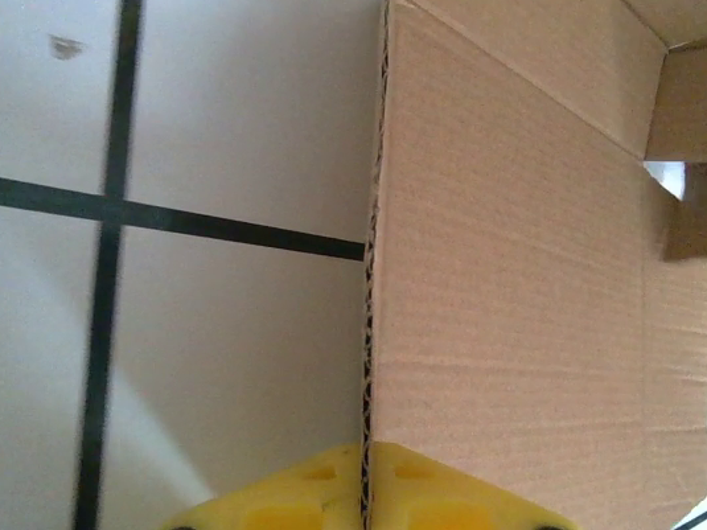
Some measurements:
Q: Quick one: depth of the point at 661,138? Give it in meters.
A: about 0.196 m
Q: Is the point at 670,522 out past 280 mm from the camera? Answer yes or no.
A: no
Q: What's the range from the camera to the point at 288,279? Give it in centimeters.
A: about 10.4 cm
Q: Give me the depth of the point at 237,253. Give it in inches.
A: about 3.8 in
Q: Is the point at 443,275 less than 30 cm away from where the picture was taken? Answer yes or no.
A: yes
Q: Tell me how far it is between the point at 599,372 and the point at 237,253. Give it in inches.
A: about 5.2 in
